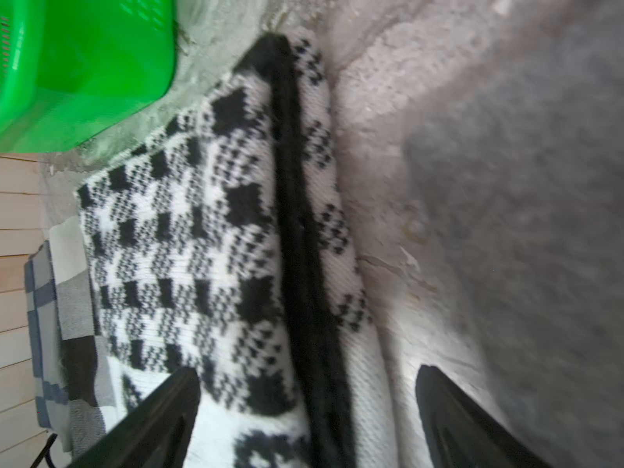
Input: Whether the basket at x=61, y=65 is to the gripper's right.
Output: nope
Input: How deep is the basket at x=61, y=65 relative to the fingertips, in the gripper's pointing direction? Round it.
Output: approximately 13 centimeters
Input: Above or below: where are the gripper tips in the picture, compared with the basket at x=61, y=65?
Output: below
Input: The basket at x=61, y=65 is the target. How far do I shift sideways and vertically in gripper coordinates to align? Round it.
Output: left: 16 centimeters; up: 10 centimeters
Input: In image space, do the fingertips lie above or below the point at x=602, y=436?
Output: above
